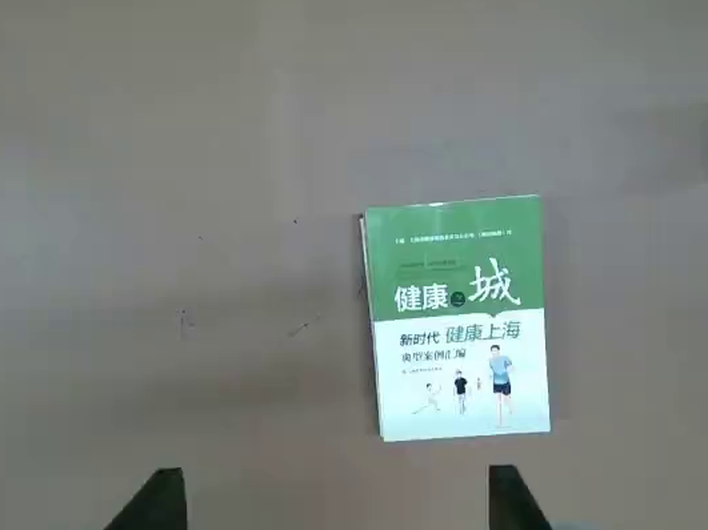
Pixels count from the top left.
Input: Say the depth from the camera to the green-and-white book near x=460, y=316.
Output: Estimated at 51.4 centimetres.
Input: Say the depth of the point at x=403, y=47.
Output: Estimated at 54.4 centimetres.
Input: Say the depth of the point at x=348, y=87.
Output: Estimated at 54.7 centimetres.
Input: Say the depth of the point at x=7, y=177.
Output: Estimated at 56.2 centimetres.
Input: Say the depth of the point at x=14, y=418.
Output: Estimated at 57.5 centimetres.
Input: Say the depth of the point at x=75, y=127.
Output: Estimated at 55.7 centimetres.
